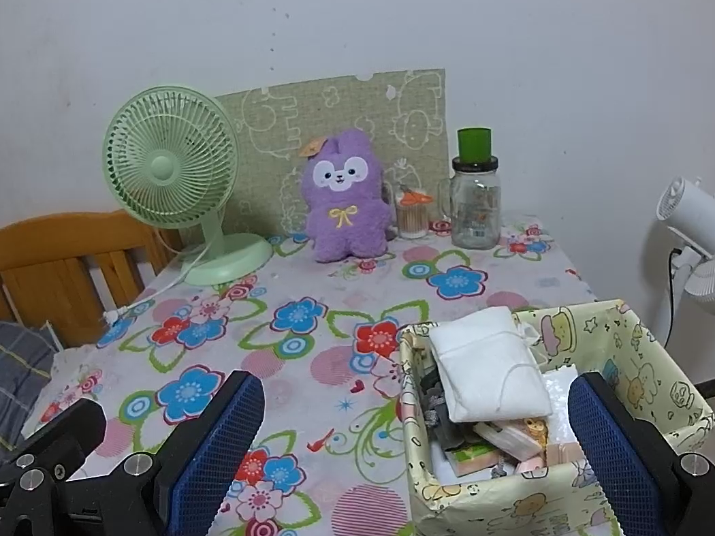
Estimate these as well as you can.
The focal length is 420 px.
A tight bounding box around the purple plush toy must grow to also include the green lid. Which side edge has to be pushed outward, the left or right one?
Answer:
right
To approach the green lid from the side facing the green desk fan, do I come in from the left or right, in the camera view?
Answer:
left
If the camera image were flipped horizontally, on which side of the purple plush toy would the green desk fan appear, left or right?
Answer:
right
